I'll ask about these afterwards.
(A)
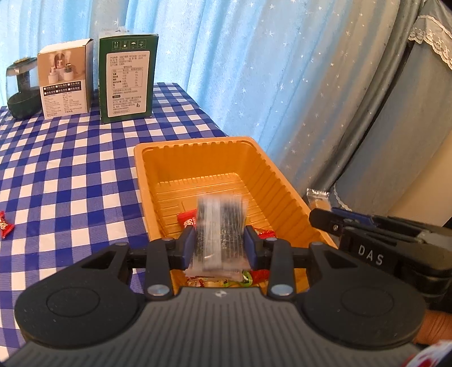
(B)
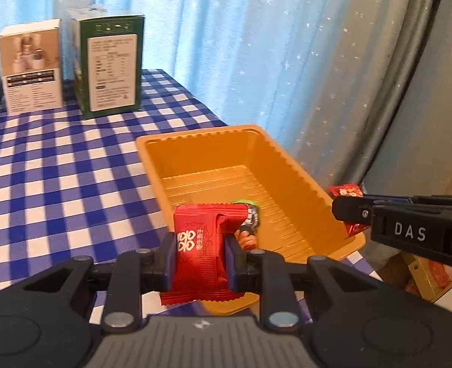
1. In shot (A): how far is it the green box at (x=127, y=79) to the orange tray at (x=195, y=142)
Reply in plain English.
Close to 23.0 centimeters.
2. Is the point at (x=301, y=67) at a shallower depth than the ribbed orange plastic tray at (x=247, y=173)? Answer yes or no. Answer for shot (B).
no
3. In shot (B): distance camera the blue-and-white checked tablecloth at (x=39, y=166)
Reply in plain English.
Its depth is about 38.3 centimeters.
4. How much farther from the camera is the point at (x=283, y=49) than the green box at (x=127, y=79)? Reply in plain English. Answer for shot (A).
By about 30.0 centimeters.
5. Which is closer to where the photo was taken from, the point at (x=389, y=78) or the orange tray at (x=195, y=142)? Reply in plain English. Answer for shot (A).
The orange tray at (x=195, y=142) is the nearer one.
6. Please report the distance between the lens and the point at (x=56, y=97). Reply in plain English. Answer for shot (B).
Estimated at 50.9 centimeters.
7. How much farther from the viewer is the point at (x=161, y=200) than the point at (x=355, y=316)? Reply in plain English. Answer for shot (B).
Roughly 24.7 centimeters.
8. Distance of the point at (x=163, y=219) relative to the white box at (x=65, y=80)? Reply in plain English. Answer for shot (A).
approx 42.6 centimeters
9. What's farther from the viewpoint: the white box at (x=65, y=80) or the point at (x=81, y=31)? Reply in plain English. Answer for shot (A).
That would be the point at (x=81, y=31).
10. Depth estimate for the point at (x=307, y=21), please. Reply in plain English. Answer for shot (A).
Looks like 62.2 centimeters.
